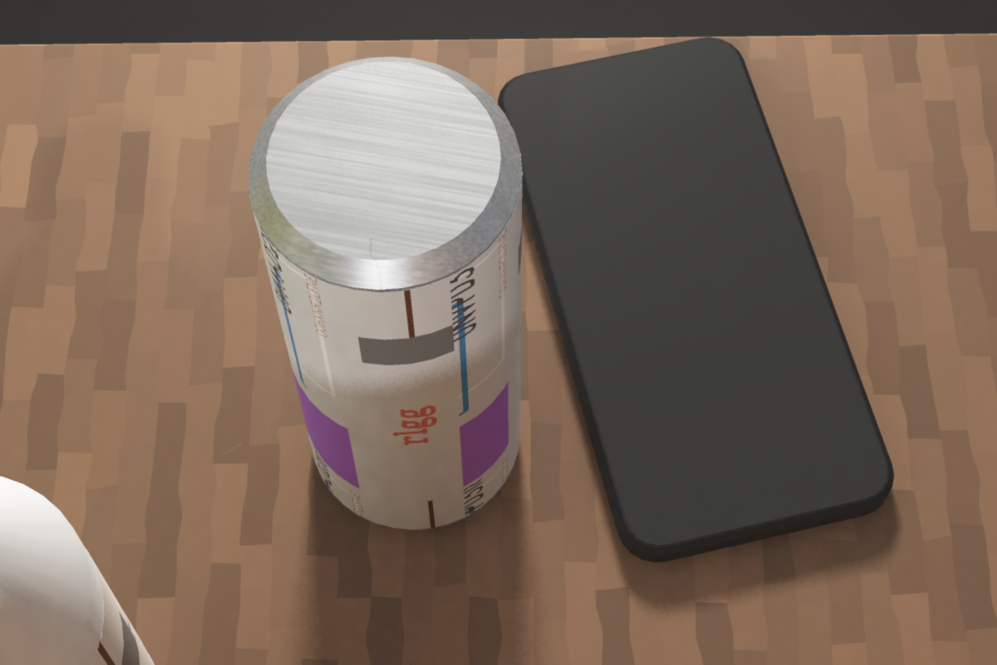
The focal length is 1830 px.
Of the phone at pixel [691, 303] and the can at pixel [397, 283], the one farther from the camera is the phone.
Of the spot at [707, 456] and the spot at [479, 172], the one farther from the camera is the spot at [707, 456].
Of the spot at [742, 211] and the spot at [311, 101], the one farther from the camera is the spot at [742, 211].
The spot at [378, 610] has a depth from the camera of 449 millimeters.
Looking through the camera, the spot at [987, 156] is about 507 millimeters away.
